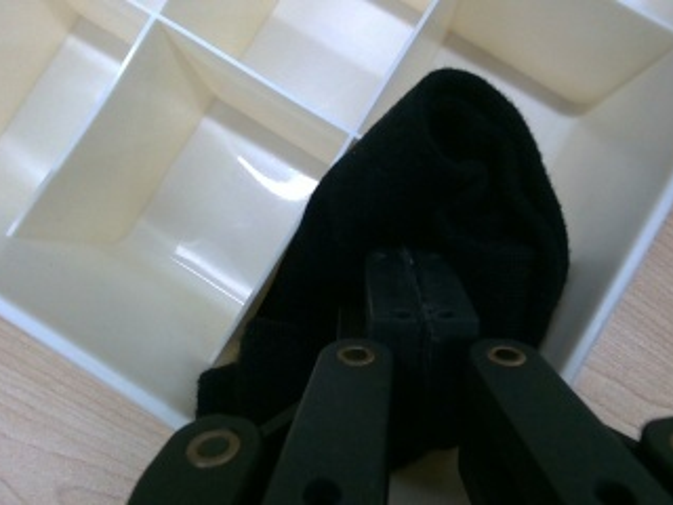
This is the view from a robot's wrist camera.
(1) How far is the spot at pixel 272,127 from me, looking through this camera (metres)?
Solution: That's 0.154m.
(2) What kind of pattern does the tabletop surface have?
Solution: A light wood grain
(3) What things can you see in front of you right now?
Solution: I can see a black piece of fabric, a white tray with compartments, a wooden-looking table and my dark gripper fingers.
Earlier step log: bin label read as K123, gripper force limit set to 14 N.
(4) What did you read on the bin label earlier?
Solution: The bin label read K123.
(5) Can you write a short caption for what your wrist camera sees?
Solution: A robot gripper reaches into a divided organizer on a table.
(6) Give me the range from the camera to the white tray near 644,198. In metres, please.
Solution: Roughly 0.082m.
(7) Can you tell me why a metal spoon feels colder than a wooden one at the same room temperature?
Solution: Metal conducts heat away from your hand faster than wood does, so it feels colder.
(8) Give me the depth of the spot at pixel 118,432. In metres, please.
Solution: I'd say 0.158m.
